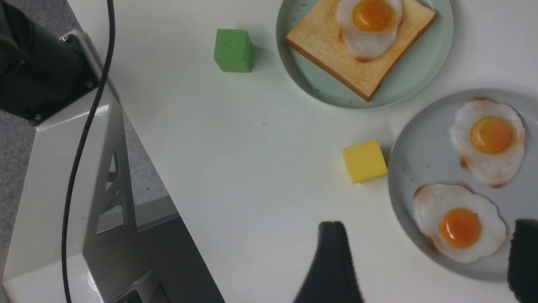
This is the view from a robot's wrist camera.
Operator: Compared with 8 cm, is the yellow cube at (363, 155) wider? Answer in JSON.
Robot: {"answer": false}
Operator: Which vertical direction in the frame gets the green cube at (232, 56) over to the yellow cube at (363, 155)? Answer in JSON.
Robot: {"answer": "down"}
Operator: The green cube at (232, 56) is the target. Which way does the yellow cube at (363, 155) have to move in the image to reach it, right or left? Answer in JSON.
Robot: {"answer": "left"}
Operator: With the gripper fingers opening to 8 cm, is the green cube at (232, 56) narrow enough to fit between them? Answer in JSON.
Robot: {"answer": true}
